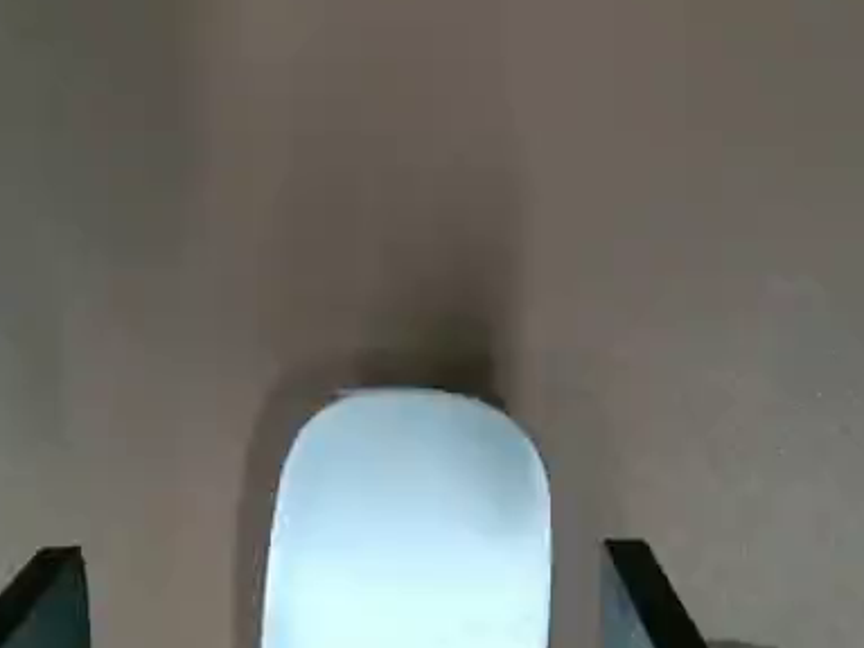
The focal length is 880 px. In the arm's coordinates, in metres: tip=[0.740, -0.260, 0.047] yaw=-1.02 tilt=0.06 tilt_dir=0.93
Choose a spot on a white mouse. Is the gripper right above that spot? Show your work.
White mouse: at (409, 561)
Where the gripper would land: (360, 507)
Offset right in the image ≈ 0.010 m
Offset up in the image ≈ -0.011 m
Image right, in the arm's axes = (cos(yaw), sin(yaw)) = (cos(-1.02), sin(-1.02)) = (0.523, -0.852)
Image up, in the arm's axes = (-sin(yaw), cos(yaw)) = (0.852, 0.523)
Move = offset right · image right + offset up · image up = 0.010 · (0.523, -0.852) + (-0.011) · (0.852, 0.523) = (-0.004, -0.014) m
New position = tip + move = (0.740, -0.260) + (-0.004, -0.014) = (0.736, -0.274) m
Length of the move = √((-0.004)² + (-0.014)²) = 0.015 m
Lined up (within 0.02 m)? 0.015 < 0.02, so yes
